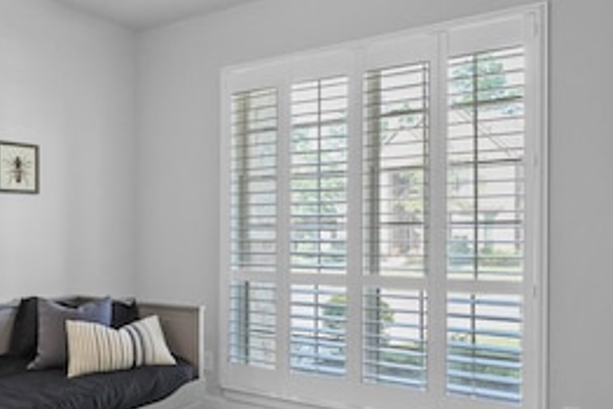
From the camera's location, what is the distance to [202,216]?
4.16 m

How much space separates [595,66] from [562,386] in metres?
1.43

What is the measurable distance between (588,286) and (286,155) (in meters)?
1.65

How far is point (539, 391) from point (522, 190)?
921 millimetres

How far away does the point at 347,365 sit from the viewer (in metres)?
3.64

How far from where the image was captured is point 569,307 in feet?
10.4

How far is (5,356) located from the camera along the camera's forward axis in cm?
333

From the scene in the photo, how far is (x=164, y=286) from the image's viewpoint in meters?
4.27

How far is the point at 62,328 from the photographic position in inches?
125

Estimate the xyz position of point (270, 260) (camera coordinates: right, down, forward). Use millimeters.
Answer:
(-240, 339, 3907)

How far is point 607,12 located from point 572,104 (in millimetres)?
401

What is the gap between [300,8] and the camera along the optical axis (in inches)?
154

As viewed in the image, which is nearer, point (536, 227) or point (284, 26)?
point (536, 227)

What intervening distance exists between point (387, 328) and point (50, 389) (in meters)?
1.74

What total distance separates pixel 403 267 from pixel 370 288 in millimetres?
209

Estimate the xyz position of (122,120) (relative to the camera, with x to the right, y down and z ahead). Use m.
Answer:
(-1.27, -0.57, 4.36)

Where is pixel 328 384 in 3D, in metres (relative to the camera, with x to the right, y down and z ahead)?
(0.10, 1.00, 3.68)

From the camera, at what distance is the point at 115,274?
424cm

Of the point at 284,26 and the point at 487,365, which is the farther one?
the point at 284,26

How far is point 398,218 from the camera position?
3533 mm
